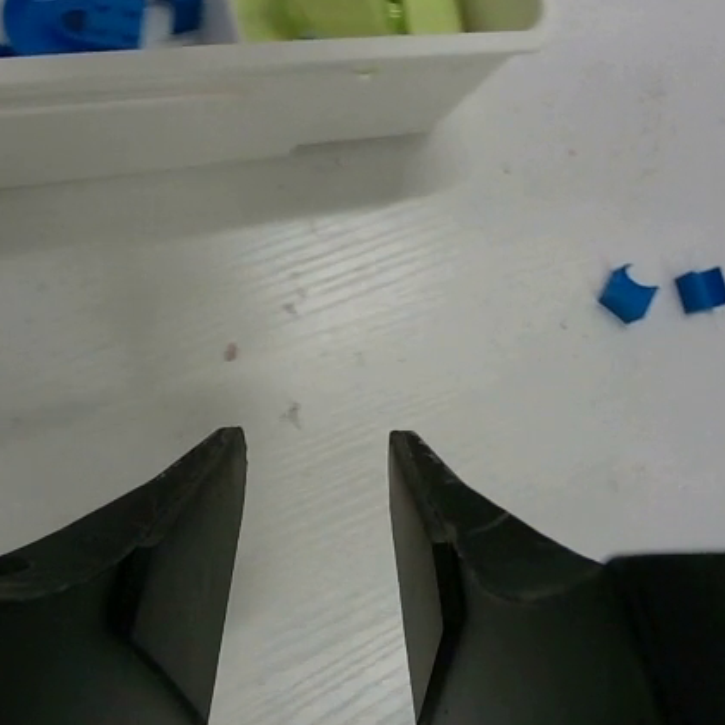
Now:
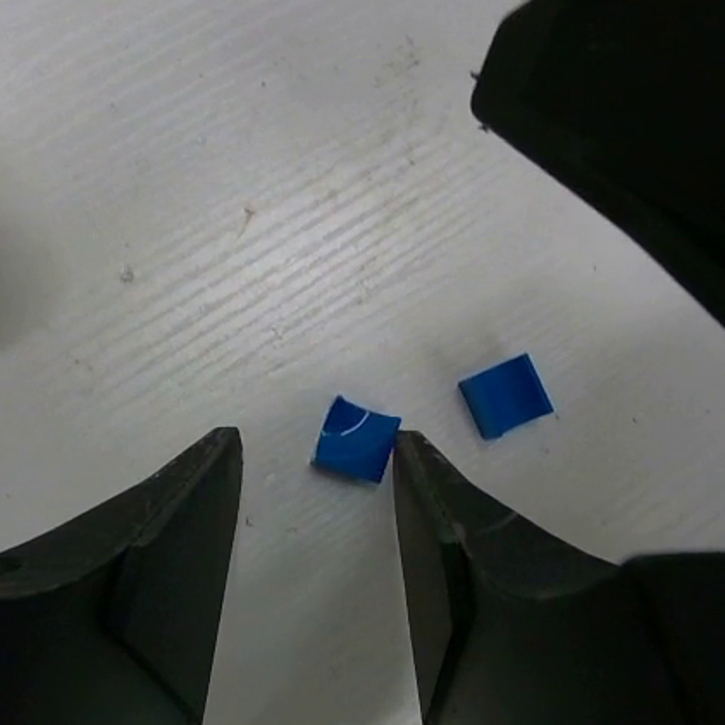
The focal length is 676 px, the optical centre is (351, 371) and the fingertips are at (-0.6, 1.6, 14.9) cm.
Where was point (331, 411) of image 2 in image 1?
[613, 274]
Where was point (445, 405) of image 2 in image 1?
[665, 288]
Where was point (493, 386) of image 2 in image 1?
[695, 282]
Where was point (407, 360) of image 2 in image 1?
[647, 258]
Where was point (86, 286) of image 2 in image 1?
[483, 170]
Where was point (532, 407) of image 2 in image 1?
[720, 298]
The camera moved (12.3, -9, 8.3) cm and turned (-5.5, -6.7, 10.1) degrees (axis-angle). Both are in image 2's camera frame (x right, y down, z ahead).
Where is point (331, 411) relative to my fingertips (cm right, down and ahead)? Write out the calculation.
Match in image 1: (613, 274)
Lens distortion: small
Corrected for the turn = (613, 274) rotated by (5.5, 6.7, -10.1) degrees = (686, 144)
Shift in x = 686 - 331 = 355 px
Pixels from centre = 686 - 351 = 335 px
Depth = (focal length * move right - pixels from centre * move ahead) / shift = (676 * 12.3 - 335 * 8.3) / 355 = (8314.8 - 2780.5) / 355 = 5534.3 / 355 = 15.6 cm
Right of the camera = (x - centre x) * depth / focal length = (331 - 351) * 15.6 / 676 = -0.5 cm
Down from the camera = (y - centre y) * depth / focal length = (411 - 371) * 15.6 / 676 = 0.9 cm
From the fingertips = (right, down, depth) - fingertips = (-0.5, 0.9, 15.6) - (-0.6, 1.6, 14.9) = (0.1, -0.7, 0.7) cm
Between the fingers? maybe
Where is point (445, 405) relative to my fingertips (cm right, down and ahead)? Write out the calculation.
Match in image 1: (665, 288)
Lens distortion: small
Corrected for the turn = (665, 288) rotated by (5.5, 6.7, -10.1) degrees = (747, 148)
Shift in x = 747 - 445 = 302 px
Pixels from centre = 747 - 351 = 396 px
Depth = (focal length * move right - pixels from centre * move ahead) / shift = (676 * 12.3 - 396 * 8.3) / 302 = (8314.8 - 3286.8) / 302 = 5028 / 302 = 16.6 cm
Right of the camera = (x - centre x) * depth / focal length = (445 - 351) * 16.6 / 676 = 2.3 cm
Down from the camera = (y - centre y) * depth / focal length = (405 - 371) * 16.6 / 676 = 0.8 cm
From the fingertips = (right, down, depth) - fingertips = (2.3, 0.8, 16.6) - (-0.6, 1.6, 14.9) = (2.9, -0.8, 1.7) cm
Between the fingers? no
